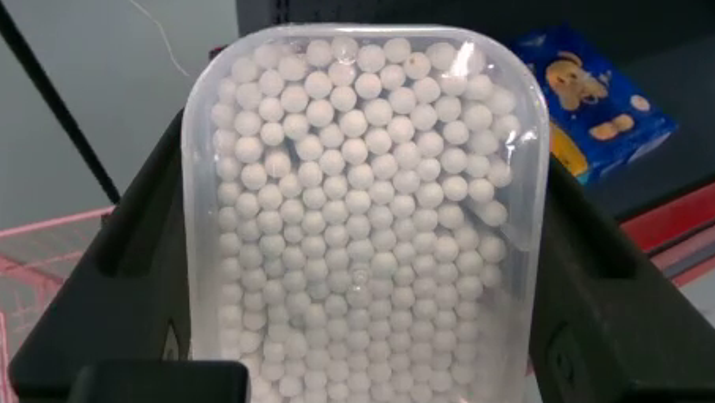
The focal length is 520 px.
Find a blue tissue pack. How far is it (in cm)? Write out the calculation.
Pixel: (610, 125)
Endpoints: (515, 39), (635, 159)
Size in pixels = sqrt((635 - 515)^2 + (159 - 39)^2) = 170 px
True size ≈ 14.2 cm
Depth = focal length * true size / size in pixels = 520 * 14.2 / 170 = 43.4 cm
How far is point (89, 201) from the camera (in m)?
1.496
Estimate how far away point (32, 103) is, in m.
1.683
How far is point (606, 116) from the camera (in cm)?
42.1
